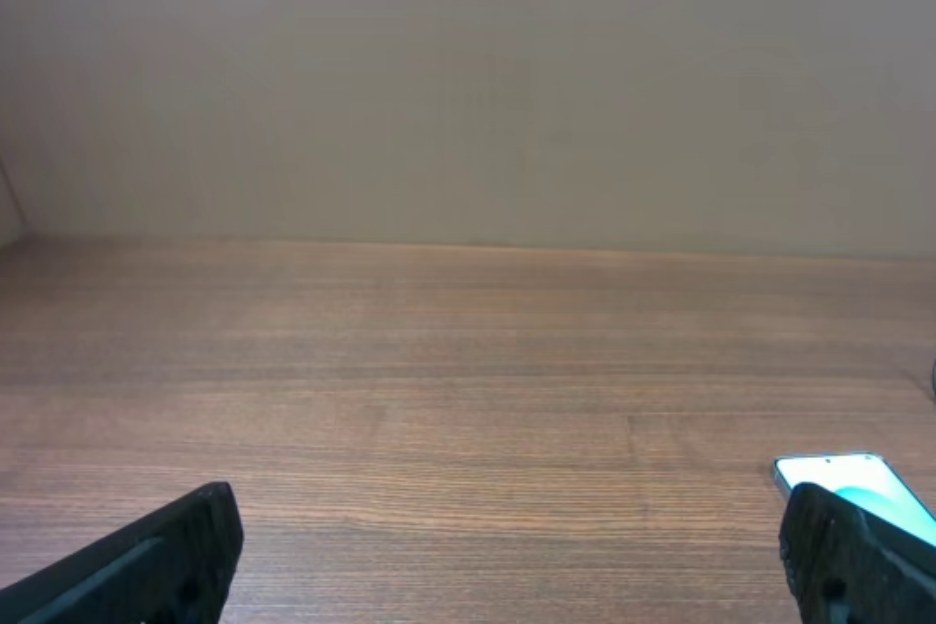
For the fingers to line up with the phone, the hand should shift eight inches right.
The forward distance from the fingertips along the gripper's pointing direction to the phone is seven inches.
